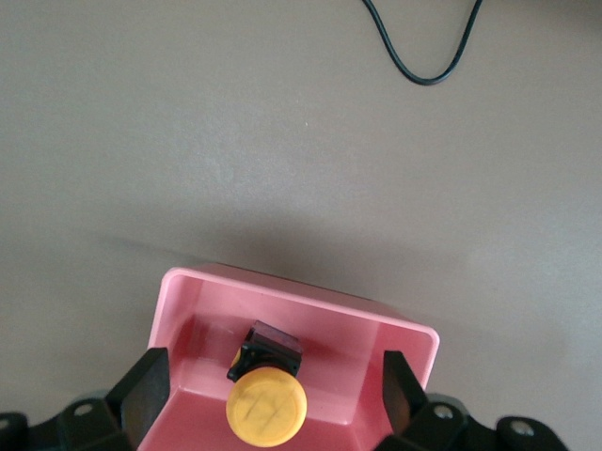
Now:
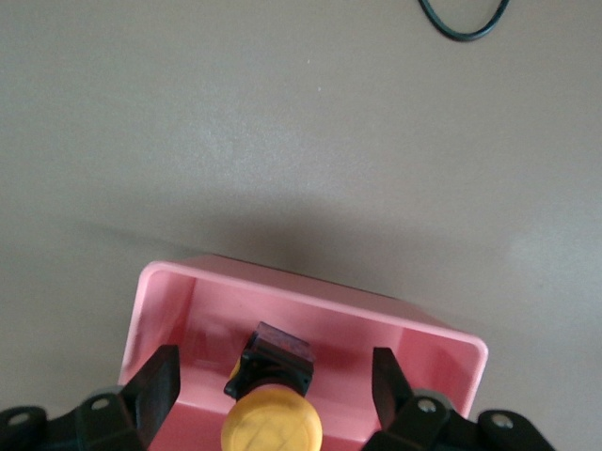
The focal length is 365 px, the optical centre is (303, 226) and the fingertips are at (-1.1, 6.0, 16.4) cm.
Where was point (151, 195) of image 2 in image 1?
[164, 213]
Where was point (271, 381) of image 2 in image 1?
[266, 365]
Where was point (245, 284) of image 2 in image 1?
[245, 287]
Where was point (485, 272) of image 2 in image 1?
[448, 277]
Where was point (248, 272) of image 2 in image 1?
[247, 278]
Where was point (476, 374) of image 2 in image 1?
[430, 358]
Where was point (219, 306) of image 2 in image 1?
[221, 306]
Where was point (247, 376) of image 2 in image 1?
[246, 363]
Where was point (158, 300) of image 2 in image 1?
[175, 299]
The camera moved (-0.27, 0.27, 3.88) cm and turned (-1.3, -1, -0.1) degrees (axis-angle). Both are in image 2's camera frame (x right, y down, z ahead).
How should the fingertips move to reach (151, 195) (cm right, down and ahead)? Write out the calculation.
Same point in image 1: (164, 213)
Lens distortion: small
Without the rotation = (164, 213) rotated by (1.3, 1, 0.1) degrees = (171, 205)
Disparity in x = 171 - 151 = 20 px
Pixels from centre = 171 - 303 = -132 px
Depth = (focal length * move right - pixels from centre * move ahead) / disparity = (365 * (-0.27) - (-132) * 3.88) / 20 = (-98.55 - (-512.16)) / 20 = 413.61 / 20 = 20.7 cm
Right of the camera = (x - centre x) * depth / focal length = (151 - 303) * 20.7 / 365 = -8.6 cm
Down from the camera = (y - centre y) * depth / focal length = (195 - 226) * 20.7 / 365 = -1.8 cm
From the fingertips = (right, down, depth) - fingertips = (-8.6, -1.8, 20.7) - (-1.1, 6.0, 16.4) = (-7.5, -7.8, 4.3) cm
Between the fingers? no
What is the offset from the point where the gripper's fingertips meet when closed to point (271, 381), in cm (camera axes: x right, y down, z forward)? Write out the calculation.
Same point in image 1: (266, 365)
Lens distortion: small
Without the rotation = (266, 365) rotated by (1.3, 1, 0.1) degrees = (272, 355)
Disparity in y = 355 - 381 = -26 px
Pixels from centre = 355 - 226 = 129 px
Depth = (focal length * move down - pixels from centre * move ahead) / disparity = (365 * 0.27 - 129 * 3.88) / (-26) = (98.55 - 500.52) / (-26) = -401.97 / (-26) = 15.5 cm
Right of the camera = (x - centre x) * depth / focal length = (271 - 303) * 15.5 / 365 = -1.4 cm
Down from the camera = (y - centre y) * depth / focal length = (381 - 226) * 15.5 / 365 = 6.6 cm
From the fingertips = (right, down, depth) - fingertips = (-1.4, 6.6, 15.5) - (-1.1, 6.0, 16.4) = (-0.3, 0.6, -0.9) cm
Between the fingers? yes
